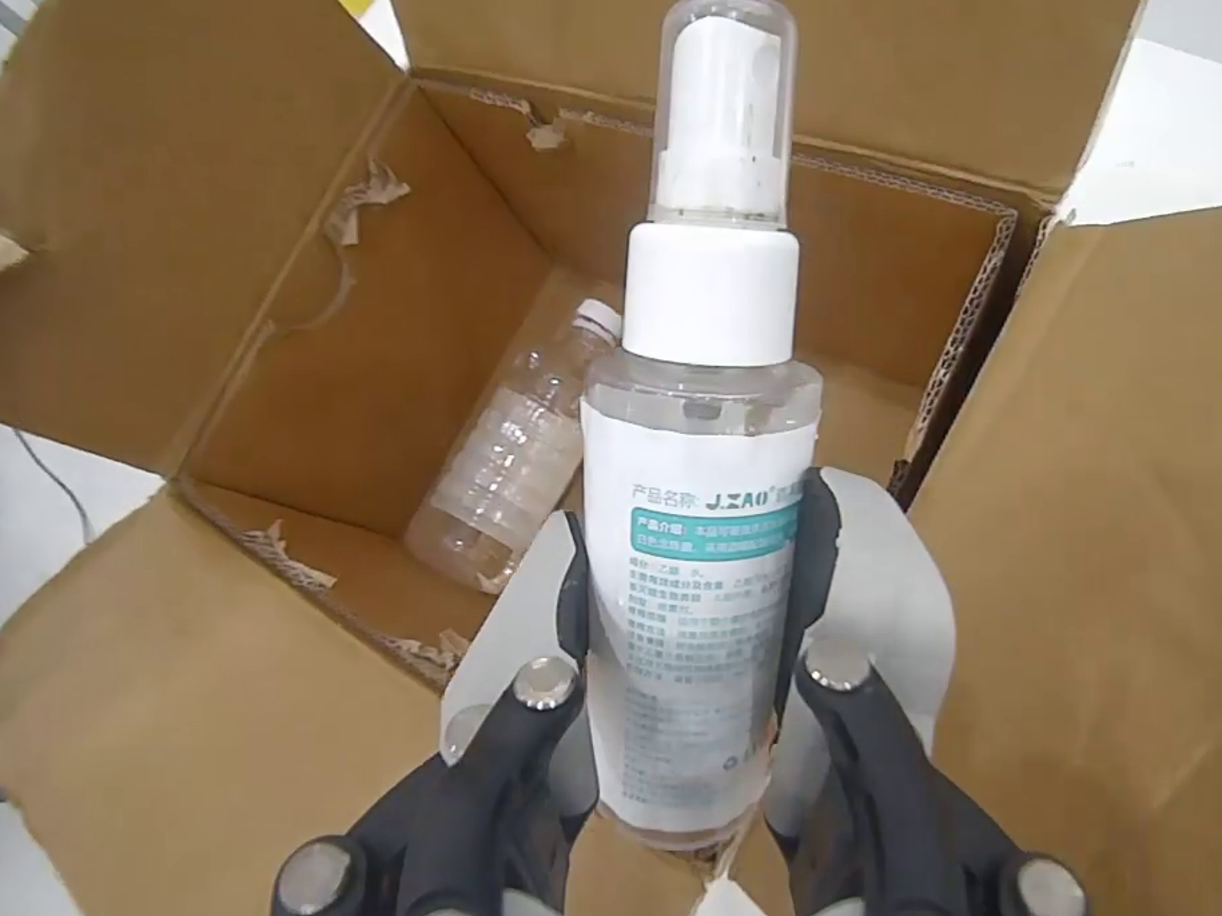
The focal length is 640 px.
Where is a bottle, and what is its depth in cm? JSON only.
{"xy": [701, 417], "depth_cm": 9.2}
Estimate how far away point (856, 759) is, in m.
0.07
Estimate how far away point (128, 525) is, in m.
0.28
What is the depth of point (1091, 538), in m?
0.16
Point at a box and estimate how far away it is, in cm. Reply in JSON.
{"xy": [1206, 470], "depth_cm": 14.6}
